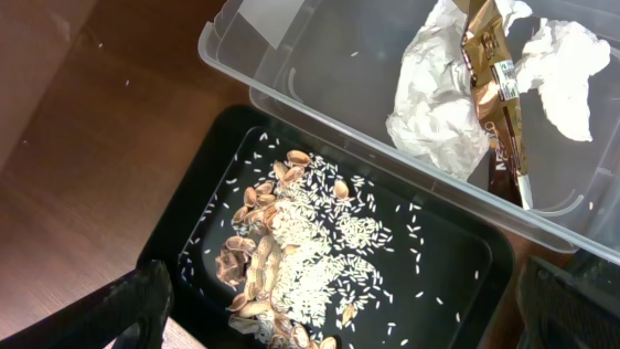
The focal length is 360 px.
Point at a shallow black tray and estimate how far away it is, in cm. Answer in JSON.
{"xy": [468, 253], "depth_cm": 28.1}
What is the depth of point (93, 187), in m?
0.402
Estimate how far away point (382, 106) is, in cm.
32.5
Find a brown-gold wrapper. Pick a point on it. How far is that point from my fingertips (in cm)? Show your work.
Where the fingertips would meet: at (343, 277), depth: about 9.5 cm
Brown-gold wrapper: at (484, 49), depth: about 27.0 cm
Ahead = object depth - fingertip depth = 27.0 - 9.5 = 17.5 cm
Right of the fingertips: about 10.5 cm
Down from the fingertips: about -11.1 cm
Straight-line distance = sqrt(ahead^2 + right^2 + down^2) = sqrt(17.5^2 + 10.5^2 + (-11.1)^2) = 23.2 cm
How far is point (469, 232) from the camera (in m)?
0.284
